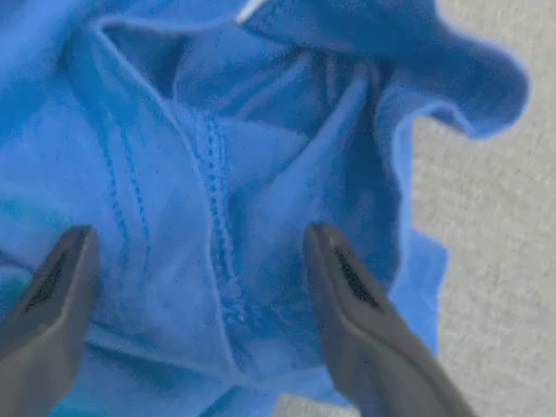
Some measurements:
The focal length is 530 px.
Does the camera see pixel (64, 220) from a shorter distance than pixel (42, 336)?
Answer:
no
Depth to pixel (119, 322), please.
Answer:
It's 4 inches away.
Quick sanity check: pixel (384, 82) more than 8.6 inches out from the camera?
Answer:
no
